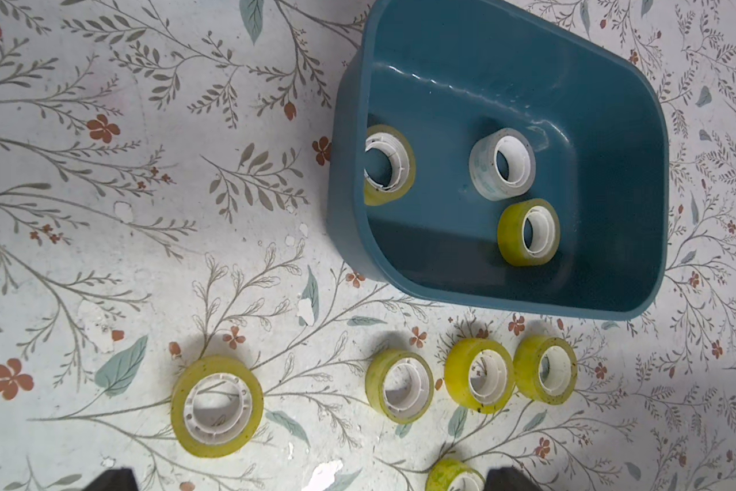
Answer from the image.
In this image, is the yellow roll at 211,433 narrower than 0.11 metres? yes
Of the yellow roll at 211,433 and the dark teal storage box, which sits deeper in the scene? the dark teal storage box
